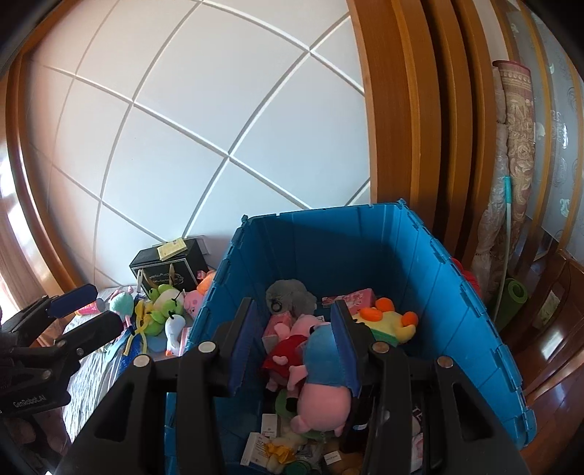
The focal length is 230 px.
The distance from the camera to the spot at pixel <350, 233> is 55.9 cm.
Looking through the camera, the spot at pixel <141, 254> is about 74.2 cm away.
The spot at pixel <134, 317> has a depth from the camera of 55.8 cm.
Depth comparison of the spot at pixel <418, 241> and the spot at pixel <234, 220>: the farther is the spot at pixel <234, 220>.
